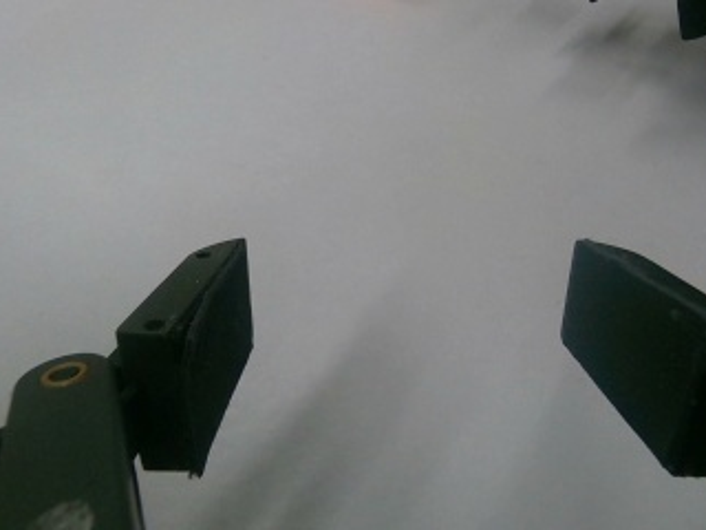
Q1. The spot at (254, 464) or the spot at (623, 197): which one is farther away from the camera? Tell me briefly.
A1. The spot at (623, 197) is more distant.

Q2. What distance is there between the spot at (488, 438) and the spot at (36, 374)? Tell me briefly.
A2. Around 12.3 centimetres.

Q3. Seen from the camera, which is farther off, the spot at (610, 221) or the spot at (488, 438)? Tell me briefly.
A3. The spot at (610, 221), by depth.

Q4. Is the distance from the camera to the spot at (486, 261) greater than the distance to the spot at (36, 374)? (Y/N)
A4. Y

Q5. How far are the spot at (623, 197) and the spot at (486, 261) from each other? Tell me briefly.
A5. roughly 8.5 centimetres

Q6. Is distance camera to the spot at (263, 144) smaller than 8.5 centimetres? (Y/N)
A6. N

Q7. What is the Euclidean distance between the spot at (263, 144) and the spot at (610, 221)? Tell me briefly.
A7. Roughly 15.7 centimetres in a straight line.

